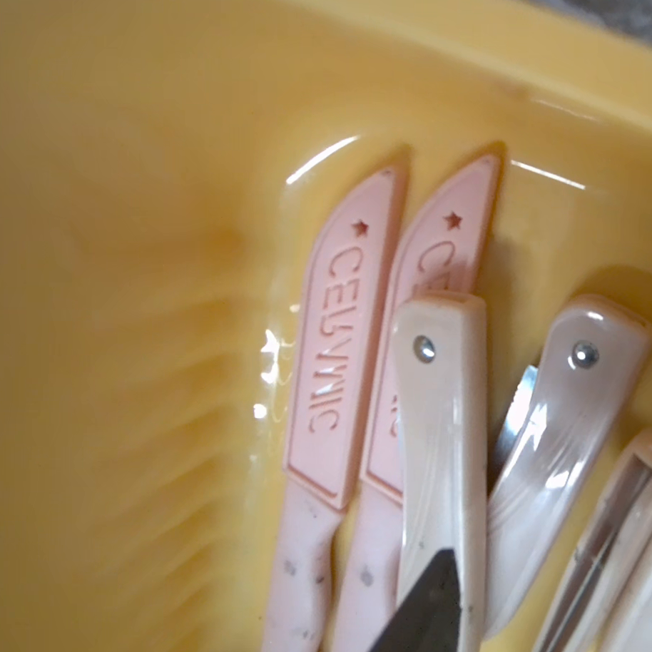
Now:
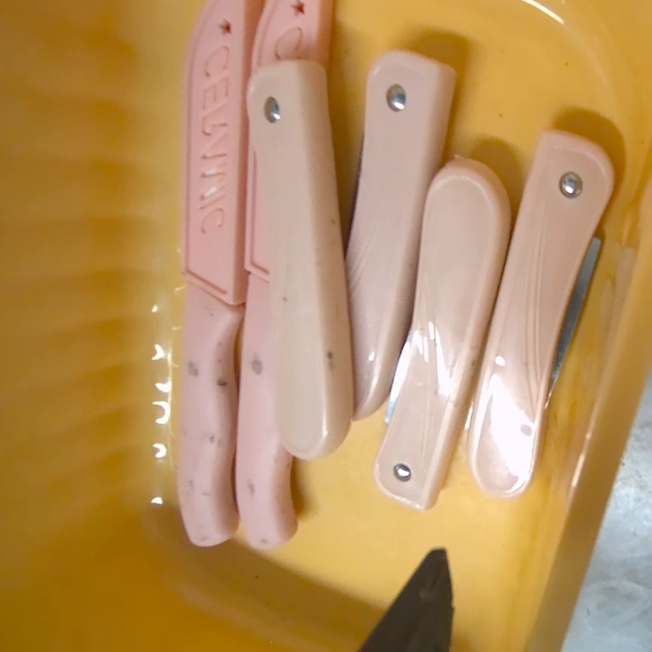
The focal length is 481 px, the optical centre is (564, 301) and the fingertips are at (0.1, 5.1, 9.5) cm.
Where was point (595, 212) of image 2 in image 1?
out of view
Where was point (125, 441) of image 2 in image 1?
[206, 613]
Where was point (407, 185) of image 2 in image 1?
[582, 445]
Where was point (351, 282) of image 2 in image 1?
[492, 522]
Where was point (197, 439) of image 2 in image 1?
[289, 632]
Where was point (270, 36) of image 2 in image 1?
[415, 246]
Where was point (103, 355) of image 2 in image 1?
[191, 545]
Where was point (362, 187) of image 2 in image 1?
[523, 435]
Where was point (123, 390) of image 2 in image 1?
[210, 566]
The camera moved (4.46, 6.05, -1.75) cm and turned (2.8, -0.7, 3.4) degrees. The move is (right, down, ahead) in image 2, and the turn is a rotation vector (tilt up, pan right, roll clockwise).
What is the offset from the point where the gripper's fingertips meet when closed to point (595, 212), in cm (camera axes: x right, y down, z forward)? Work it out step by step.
Match in image 1: out of view, so can't triangulate
Depth: about 11.8 cm
Right of the camera: about 0.7 cm
Down from the camera: about -2.0 cm
Offset = (right, down, depth) - fingertips = (0.7, -2.0, 11.8) - (0.1, 5.1, 9.5) = (0.6, -7.1, 2.3) cm
Between the fingers? no
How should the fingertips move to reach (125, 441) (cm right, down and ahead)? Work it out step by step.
Match in image 1: (206, 613)
Lens distortion: small
With the camera's turn undone = (206, 613) rotated by (-2.8, 0.7, -3.4) degrees = (223, 666)
Parallax in y = 666 - 441 = 225 px
Pixels from centre = 666 - 301 = 365 px
Depth = (focal length * move down - pixels from centre * move ahead) / parallax = (481 * 6.05 - 365 * (-1.75)) / 225 = (2910.05 - (-638.75)) / 225 = 3548.8 / 225 = 15.8 cm
Right of the camera: about -14.5 cm
Down from the camera: about 4.3 cm
Offset = (right, down, depth) - fingertips = (-14.5, 4.3, 15.8) - (0.1, 5.1, 9.5) = (-14.6, -0.8, 6.3) cm
Between the fingers? no
